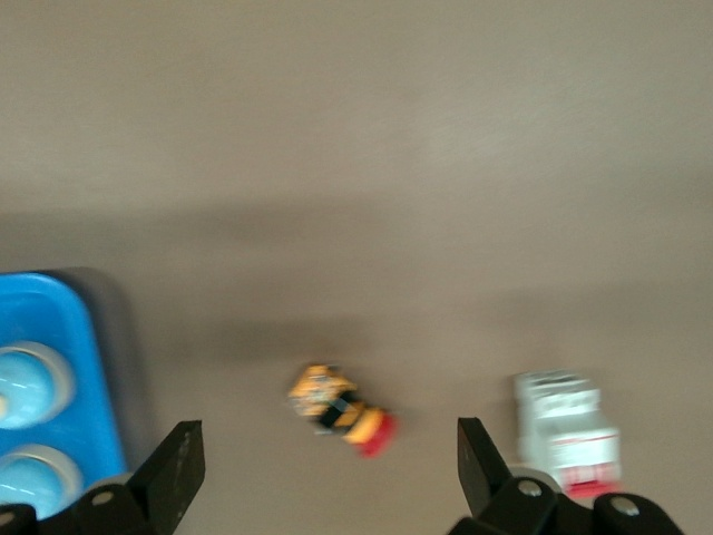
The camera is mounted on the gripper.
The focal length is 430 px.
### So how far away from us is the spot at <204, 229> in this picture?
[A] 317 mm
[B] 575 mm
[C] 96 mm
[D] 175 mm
A

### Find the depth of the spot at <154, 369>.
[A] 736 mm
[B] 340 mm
B

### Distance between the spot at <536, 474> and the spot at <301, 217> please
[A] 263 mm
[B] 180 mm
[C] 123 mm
A

